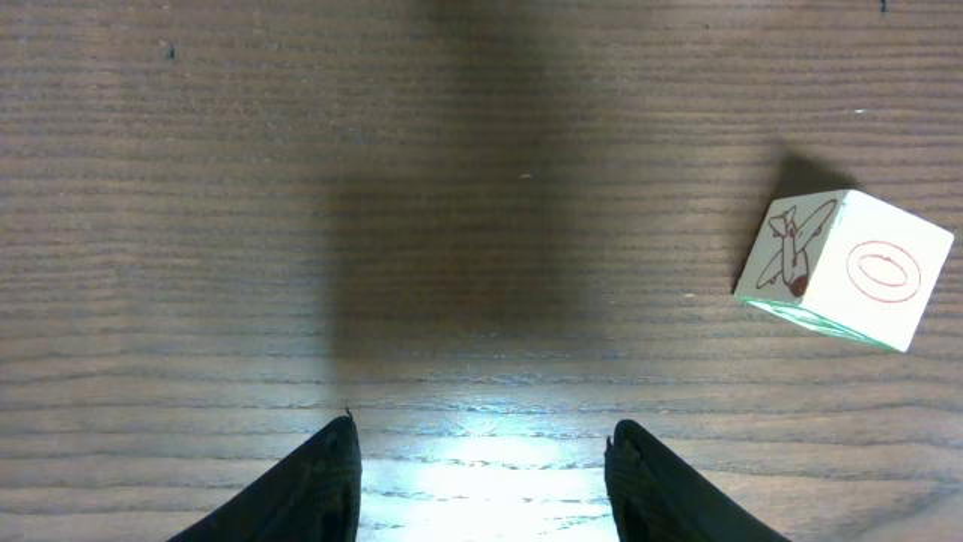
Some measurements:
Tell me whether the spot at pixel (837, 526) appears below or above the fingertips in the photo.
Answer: below
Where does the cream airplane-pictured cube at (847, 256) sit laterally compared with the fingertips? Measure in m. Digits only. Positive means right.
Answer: +0.085
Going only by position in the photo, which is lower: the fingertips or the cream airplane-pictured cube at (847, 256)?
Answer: the fingertips
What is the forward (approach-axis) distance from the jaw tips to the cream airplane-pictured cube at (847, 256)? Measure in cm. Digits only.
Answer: 3.2
